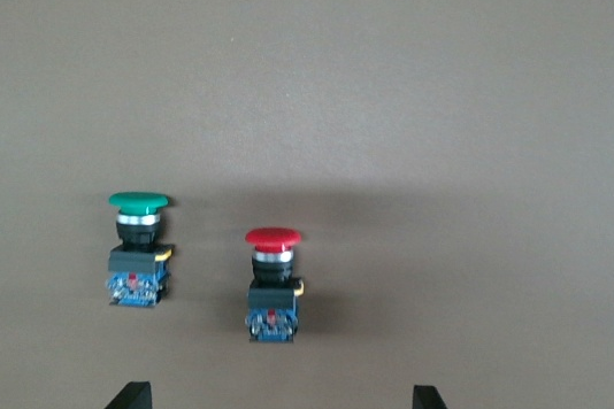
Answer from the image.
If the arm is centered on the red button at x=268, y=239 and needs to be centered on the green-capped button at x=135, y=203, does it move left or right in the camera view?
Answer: left
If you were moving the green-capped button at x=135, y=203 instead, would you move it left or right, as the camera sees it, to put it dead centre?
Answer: right
